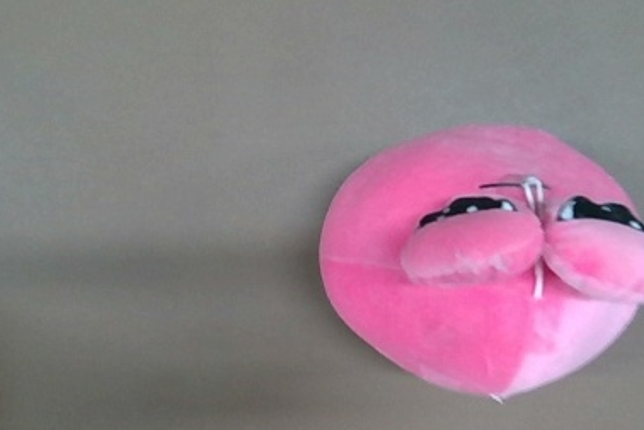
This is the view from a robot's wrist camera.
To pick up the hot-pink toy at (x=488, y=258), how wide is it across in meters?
approximately 0.163 m
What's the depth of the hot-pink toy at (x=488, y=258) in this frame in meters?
approximately 0.263 m
